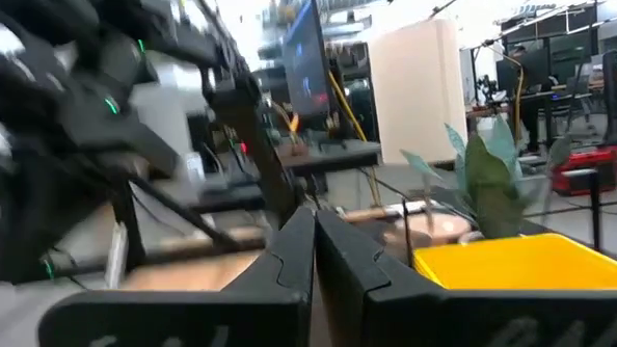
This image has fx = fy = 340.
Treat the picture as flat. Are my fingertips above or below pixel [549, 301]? above
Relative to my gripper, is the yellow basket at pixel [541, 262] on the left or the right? right
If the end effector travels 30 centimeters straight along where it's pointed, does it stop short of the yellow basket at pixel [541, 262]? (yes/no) no
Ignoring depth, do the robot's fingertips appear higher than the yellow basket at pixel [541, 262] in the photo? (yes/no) yes
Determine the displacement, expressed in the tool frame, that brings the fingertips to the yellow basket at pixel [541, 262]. 26.6 centimeters to the right, 17.1 centimeters down and 20.2 centimeters forward
